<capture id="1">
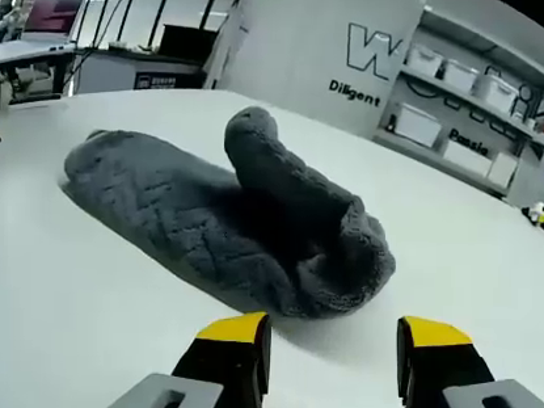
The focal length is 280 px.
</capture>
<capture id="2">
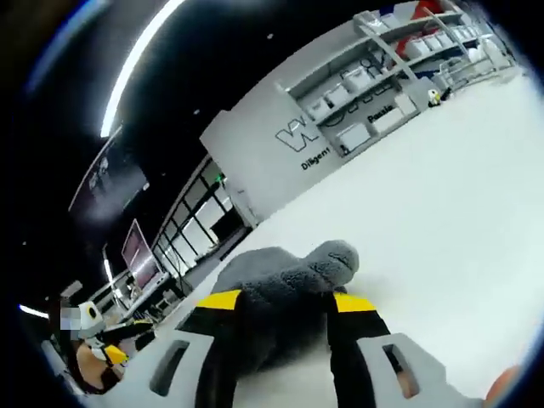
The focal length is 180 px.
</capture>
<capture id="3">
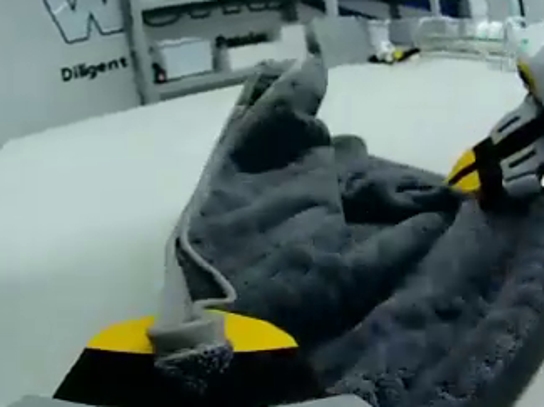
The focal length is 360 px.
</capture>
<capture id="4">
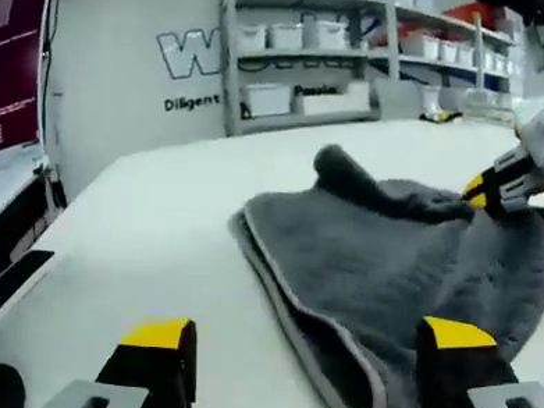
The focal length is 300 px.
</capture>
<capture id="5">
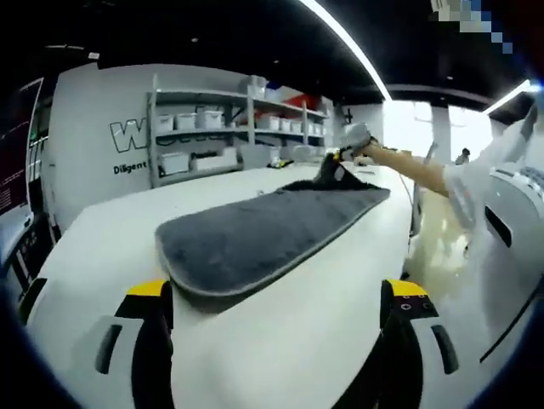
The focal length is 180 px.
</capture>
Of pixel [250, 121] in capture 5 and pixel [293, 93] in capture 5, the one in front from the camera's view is pixel [250, 121] in capture 5.
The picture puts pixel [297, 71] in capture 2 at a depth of 2237 millimetres.
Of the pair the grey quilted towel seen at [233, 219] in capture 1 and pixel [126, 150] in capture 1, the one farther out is pixel [126, 150] in capture 1.
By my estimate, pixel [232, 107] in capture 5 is 2979 millimetres from the camera.
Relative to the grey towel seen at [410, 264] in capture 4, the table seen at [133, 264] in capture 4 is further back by 79 millimetres.
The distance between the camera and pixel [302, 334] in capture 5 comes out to 131 millimetres.
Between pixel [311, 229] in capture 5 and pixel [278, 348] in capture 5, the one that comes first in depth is pixel [278, 348] in capture 5.
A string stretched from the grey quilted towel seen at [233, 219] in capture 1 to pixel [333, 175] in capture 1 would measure 337 millimetres.
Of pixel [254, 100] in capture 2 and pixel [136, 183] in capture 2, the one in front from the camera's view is pixel [136, 183] in capture 2.
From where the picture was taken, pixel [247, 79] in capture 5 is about 2607 millimetres away.
